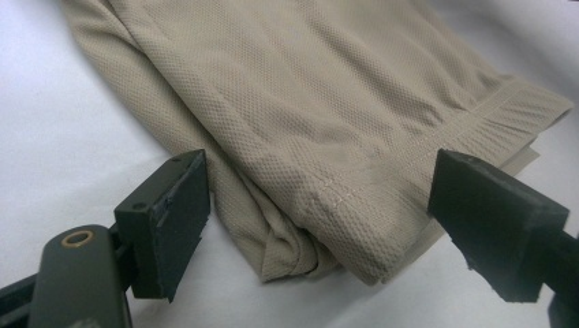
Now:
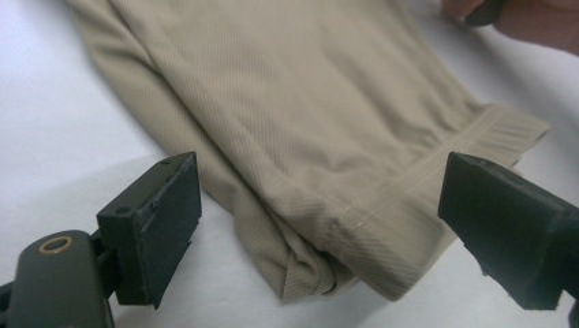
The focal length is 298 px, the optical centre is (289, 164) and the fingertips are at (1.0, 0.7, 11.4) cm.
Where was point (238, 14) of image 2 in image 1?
out of view
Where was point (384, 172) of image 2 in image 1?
[373, 151]
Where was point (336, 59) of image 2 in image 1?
[327, 32]
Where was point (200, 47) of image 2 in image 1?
[183, 24]
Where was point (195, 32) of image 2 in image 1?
[180, 10]
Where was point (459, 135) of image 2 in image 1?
[466, 113]
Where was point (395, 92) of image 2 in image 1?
[393, 68]
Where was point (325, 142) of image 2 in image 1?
[310, 114]
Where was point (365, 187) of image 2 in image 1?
[350, 163]
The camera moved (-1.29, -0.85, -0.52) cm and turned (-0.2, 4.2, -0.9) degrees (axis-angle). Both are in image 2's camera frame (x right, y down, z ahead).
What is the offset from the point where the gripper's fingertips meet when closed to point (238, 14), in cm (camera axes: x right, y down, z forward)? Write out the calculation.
Match in image 1: out of view, so can't triangulate
Estimated depth ≈ 14.0 cm
Right of the camera = (x - centre x) · depth / focal length = (238 - 289) · 14.0 / 298 = -2.4 cm
Down from the camera = (y - centre y) · depth / focal length = (14 - 164) · 14.0 / 298 = -7.0 cm
Offset = (right, down, depth) - fingertips = (-2.4, -7.0, 14.0) - (1.0, 0.7, 11.4) = (-3.4, -7.7, 2.6) cm
Between the fingers? no
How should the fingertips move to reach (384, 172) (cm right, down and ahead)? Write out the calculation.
Match in image 1: (373, 151)
Lens distortion: small
With the camera's turn undone = (373, 151) rotated by (0.2, -4.2, 0.9) degrees = (350, 151)
Parallax in x = 350 - 384 = -34 px
Pixels from centre = 350 - 289 = 61 px
Depth = (focal length · move right - pixels from centre · move ahead) / parallax = (298 · (-1.29) - 61 · (-0.52)) / (-34) = (-384.42 - (-31.72)) / (-34) = -352.7 / (-34) = 10.4 cm
Right of the camera = (x - centre x) · depth / focal length = (384 - 289) · 10.4 / 298 = 3.3 cm
Down from the camera = (y - centre y) · depth / focal length = (172 - 164) · 10.4 / 298 = 0.3 cm
Offset = (right, down, depth) - fingertips = (3.3, 0.3, 10.4) - (1.0, 0.7, 11.4) = (2.3, -0.4, -1.0) cm
Between the fingers? maybe
